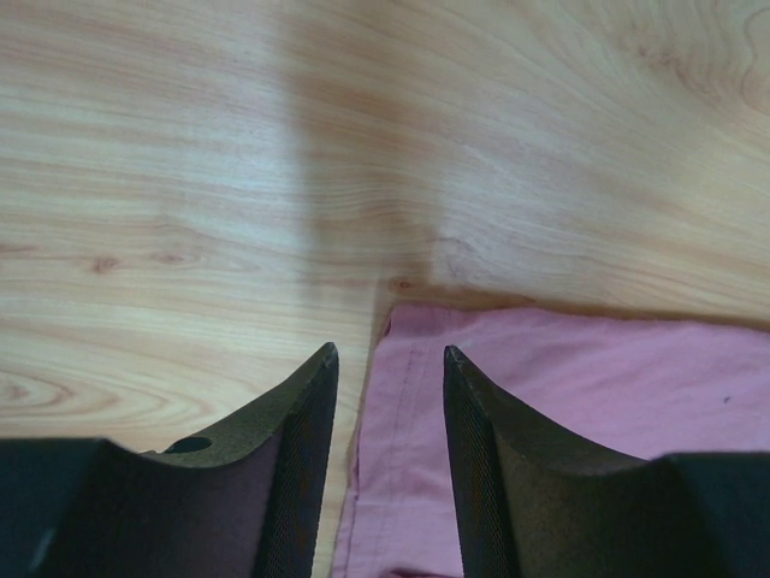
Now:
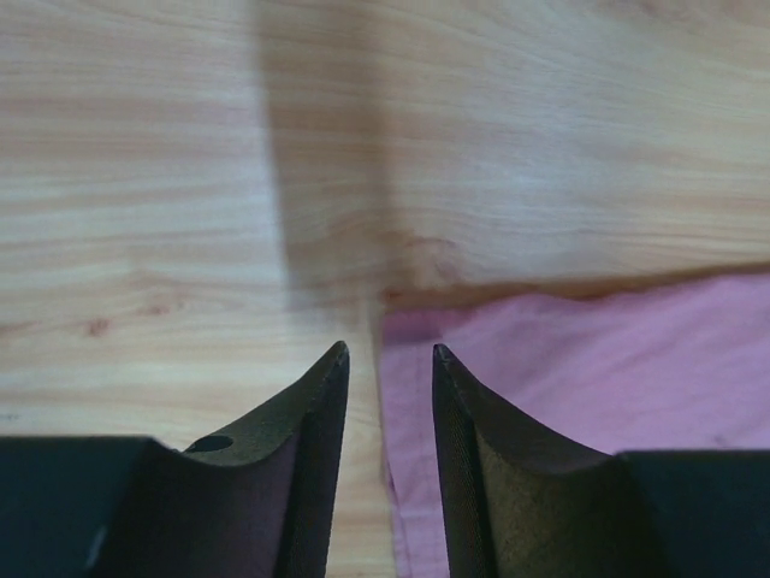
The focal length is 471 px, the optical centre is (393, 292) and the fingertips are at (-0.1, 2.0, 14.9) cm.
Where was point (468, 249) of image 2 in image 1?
[482, 255]
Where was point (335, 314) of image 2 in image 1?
[344, 294]
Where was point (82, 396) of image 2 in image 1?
[66, 333]
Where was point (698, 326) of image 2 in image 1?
[661, 363]
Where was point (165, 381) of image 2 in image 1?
[159, 331]
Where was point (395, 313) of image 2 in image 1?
[403, 304]
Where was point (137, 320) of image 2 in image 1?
[147, 265]
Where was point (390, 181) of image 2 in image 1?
[420, 176]
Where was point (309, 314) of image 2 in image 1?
[320, 290]
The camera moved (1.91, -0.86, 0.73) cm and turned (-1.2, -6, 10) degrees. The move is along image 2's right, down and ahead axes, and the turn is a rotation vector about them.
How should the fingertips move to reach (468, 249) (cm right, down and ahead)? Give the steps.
Match in image 1: (482, 255)
Lens distortion: small
With the camera's turn undone = (482, 255) rotated by (1.2, 6, -10) degrees = (525, 224)
Shift in x = 525 - 468 = 57 px
Pixels from centre = 525 - 393 = 132 px
Depth = (focal length * move right - pixels from centre * move ahead) / shift = (471 * 1.91 - 132 * 0.73) / 57 = (899.61 - 96.36) / 57 = 803.25 / 57 = 14.1 cm
Right of the camera = (x - centre x) * depth / focal length = (468 - 393) * 14.1 / 471 = 2.2 cm
Down from the camera = (y - centre y) * depth / focal length = (249 - 292) * 14.1 / 471 = -1.3 cm
From the fingertips = (right, down, depth) - fingertips = (2.2, -1.3, 14.1) - (-0.1, 2.0, 14.9) = (2.3, -3.3, -0.8) cm
Would closing now pinch that exact spot? no
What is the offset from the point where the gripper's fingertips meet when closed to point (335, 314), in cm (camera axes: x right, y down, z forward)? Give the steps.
Match in image 1: (344, 294)
Lens distortion: small
With the camera's turn undone = (344, 294) rotated by (1.2, 6, -10) degrees = (393, 288)
Shift in x = 393 - 335 = 58 px
Pixels from centre = 393 - 393 = 0 px
Depth = (focal length * move right - pixels from centre * move ahead) / shift = (471 * 1.91 - 0 * 0.73) / 58 = (899.61 - 0) / 58 = 899.61 / 58 = 15.5 cm
Right of the camera = (x - centre x) * depth / focal length = (335 - 393) * 15.5 / 471 = -1.9 cm
Down from the camera = (y - centre y) * depth / focal length = (314 - 292) * 15.5 / 471 = 0.7 cm
From the fingertips = (right, down, depth) - fingertips = (-1.9, 0.7, 15.5) - (-0.1, 2.0, 14.9) = (-1.8, -1.3, 0.6) cm
Would closing now pinch that exact spot? maybe
